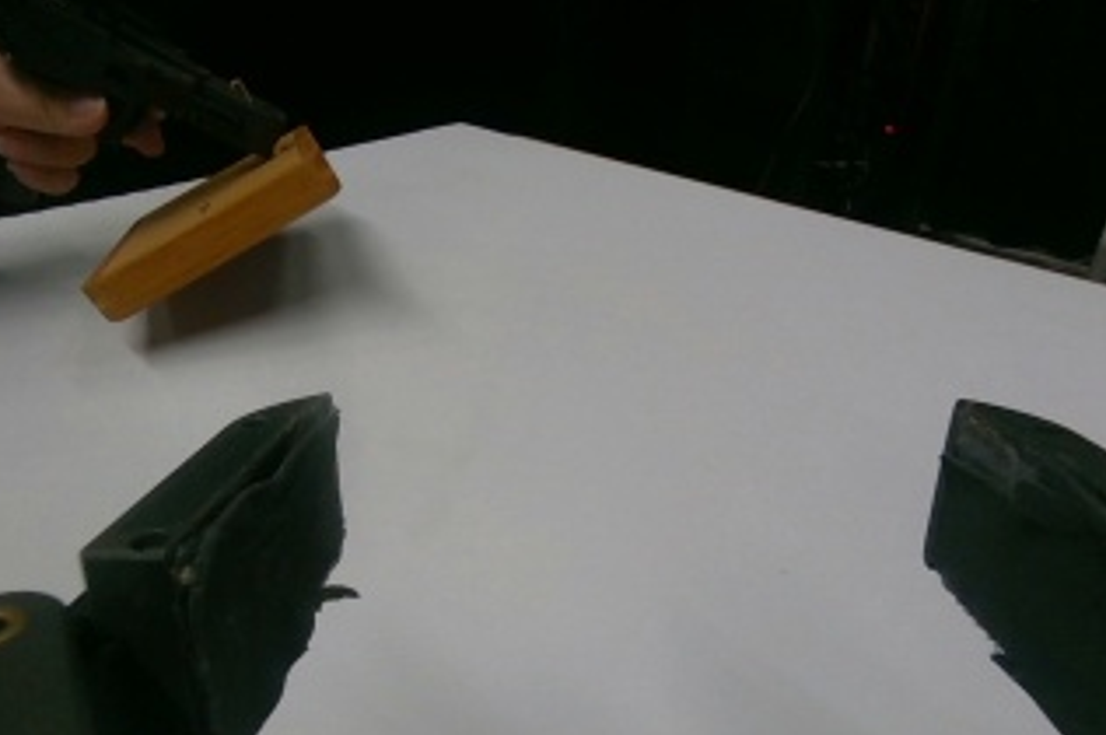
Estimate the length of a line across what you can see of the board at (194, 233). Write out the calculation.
Physical size ≈ 12.2 cm
Edges: (91, 295), (323, 157)
Apparent size = sqrt((323 - 91)^2 + (295 - 157)^2) = 270 px
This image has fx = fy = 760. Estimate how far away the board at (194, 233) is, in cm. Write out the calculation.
Depth = focal length * physical size / apparent size = 760 * 12.2 / 270 = 34.3 cm
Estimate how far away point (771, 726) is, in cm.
19.3
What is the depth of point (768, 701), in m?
0.199
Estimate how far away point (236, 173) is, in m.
0.399
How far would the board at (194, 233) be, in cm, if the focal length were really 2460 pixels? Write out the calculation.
Depth = focal length * physical size / apparent size = 2460 * 12.2 / 270 = 111.2 cm
